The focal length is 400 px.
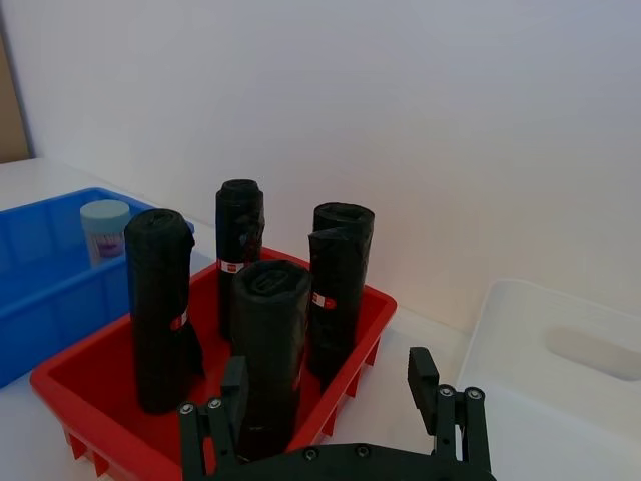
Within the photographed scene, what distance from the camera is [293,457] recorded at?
0.368 ft

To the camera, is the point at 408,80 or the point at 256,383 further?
the point at 408,80

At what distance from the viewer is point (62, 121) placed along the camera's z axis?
27.64 inches

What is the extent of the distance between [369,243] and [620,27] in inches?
9.84

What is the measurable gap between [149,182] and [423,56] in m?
0.47

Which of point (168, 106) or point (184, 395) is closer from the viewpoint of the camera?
point (184, 395)

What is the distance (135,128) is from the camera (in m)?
0.61

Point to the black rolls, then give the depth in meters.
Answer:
(257, 341), 0.211 meters

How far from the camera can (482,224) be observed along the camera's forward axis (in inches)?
15.85

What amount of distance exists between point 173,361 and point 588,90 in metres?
0.39

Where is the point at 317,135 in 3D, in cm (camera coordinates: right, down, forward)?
(-0.1, -12.3, 46.0)

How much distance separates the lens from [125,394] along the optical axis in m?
0.32

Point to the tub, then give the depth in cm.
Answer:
(105, 227), 42.3 cm

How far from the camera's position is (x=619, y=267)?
0.35 meters

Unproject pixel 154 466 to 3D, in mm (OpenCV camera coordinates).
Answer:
(-88, 121, 209)

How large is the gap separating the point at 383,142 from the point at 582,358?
0.898 ft

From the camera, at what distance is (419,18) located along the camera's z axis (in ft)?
1.19

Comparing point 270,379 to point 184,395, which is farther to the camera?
point 184,395

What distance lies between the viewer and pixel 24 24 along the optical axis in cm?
65.1
